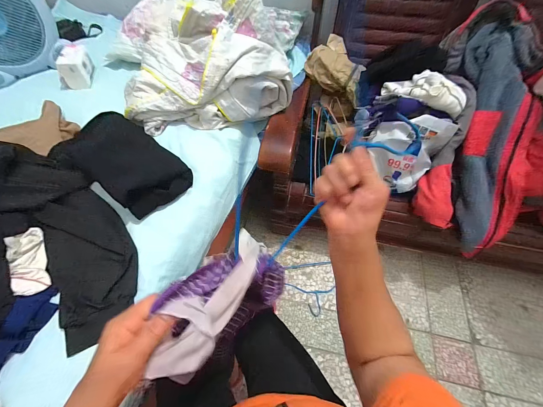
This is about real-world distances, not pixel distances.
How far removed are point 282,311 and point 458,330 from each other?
2.271ft

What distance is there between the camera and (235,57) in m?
0.590

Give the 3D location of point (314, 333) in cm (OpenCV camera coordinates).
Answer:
(16.7, 50.8, 88.8)

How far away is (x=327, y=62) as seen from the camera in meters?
0.828

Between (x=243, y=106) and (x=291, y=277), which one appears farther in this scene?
(x=291, y=277)

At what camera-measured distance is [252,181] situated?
1098 mm

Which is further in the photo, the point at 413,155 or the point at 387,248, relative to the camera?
the point at 387,248

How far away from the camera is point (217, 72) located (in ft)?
1.947

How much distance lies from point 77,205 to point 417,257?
1243 millimetres

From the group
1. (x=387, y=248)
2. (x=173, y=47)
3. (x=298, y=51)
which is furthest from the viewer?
(x=387, y=248)

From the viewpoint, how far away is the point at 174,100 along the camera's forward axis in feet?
2.146

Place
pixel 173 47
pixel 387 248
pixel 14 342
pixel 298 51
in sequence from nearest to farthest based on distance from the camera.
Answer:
pixel 14 342, pixel 173 47, pixel 298 51, pixel 387 248

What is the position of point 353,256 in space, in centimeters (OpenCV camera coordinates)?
(10.2, 6.7, 28.6)

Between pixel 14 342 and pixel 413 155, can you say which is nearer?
pixel 14 342

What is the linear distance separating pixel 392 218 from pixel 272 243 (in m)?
0.518

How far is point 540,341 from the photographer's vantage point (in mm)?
898

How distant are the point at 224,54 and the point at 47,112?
0.598 metres

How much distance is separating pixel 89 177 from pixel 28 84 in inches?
29.69

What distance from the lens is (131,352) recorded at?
21.8 centimetres

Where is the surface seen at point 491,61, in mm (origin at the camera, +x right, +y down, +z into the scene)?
(673, -435, 699)

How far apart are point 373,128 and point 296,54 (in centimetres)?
42.4

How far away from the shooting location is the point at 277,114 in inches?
28.27

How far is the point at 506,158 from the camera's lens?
2.250 feet
